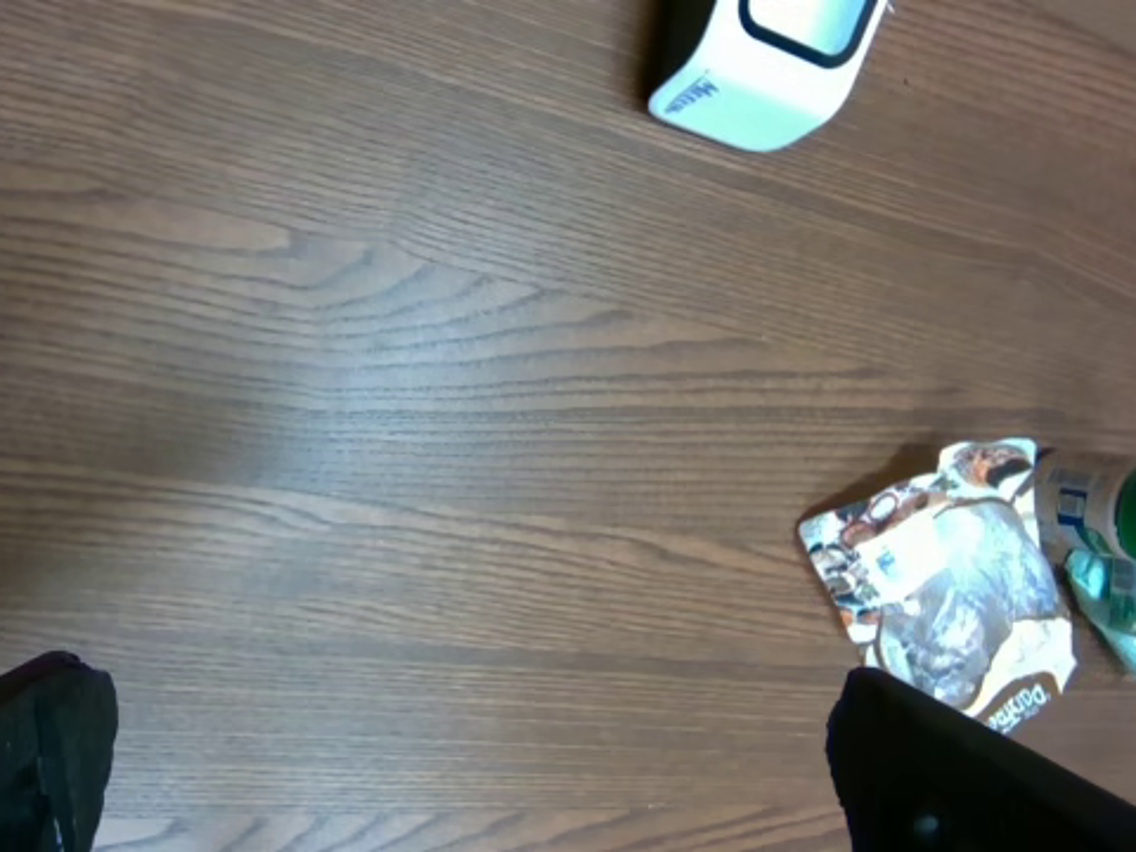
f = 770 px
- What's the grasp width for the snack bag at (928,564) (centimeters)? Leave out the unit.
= 11.9
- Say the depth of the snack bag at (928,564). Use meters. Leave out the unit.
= 0.461
